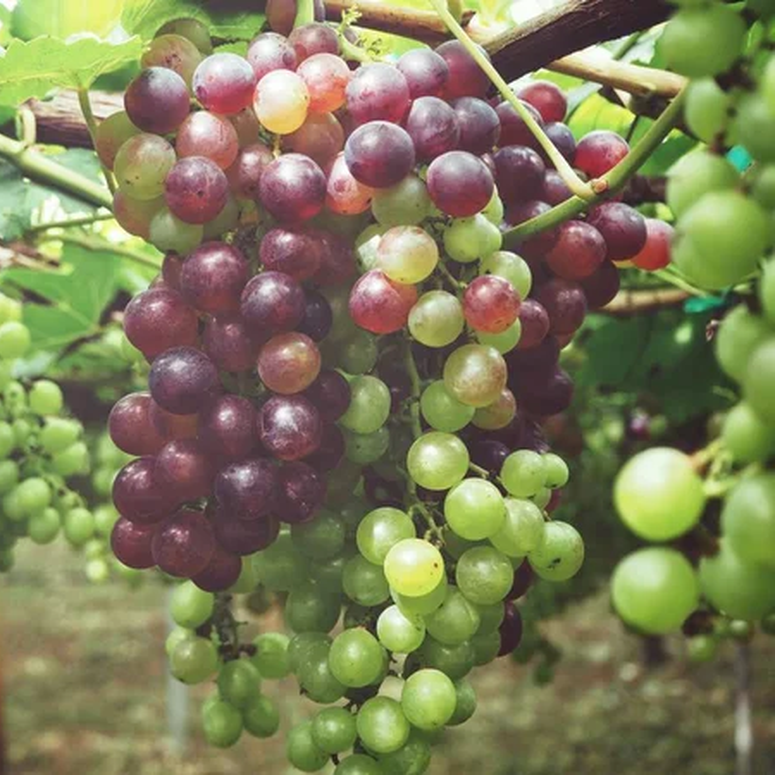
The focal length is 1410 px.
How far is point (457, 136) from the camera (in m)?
0.406
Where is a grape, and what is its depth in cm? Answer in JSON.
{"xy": [658, 495], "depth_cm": 30.6}
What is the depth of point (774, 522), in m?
0.291
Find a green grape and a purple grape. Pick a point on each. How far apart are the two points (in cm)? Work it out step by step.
Green grape: at (722, 238), depth ≈ 30.6 cm
Purple grape: at (378, 93), depth ≈ 40.1 cm
Gap in the image plane ≈ 8.4 cm
Depth gap = 40.1 - 30.6 = 9.5 cm
Total distance = √(gap in the image plane² + depth gap²) = √(8.4² + 9.5²) = 12.7 cm
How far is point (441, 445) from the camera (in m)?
0.408
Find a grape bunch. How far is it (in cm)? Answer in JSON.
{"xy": [348, 369], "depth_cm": 43.0}
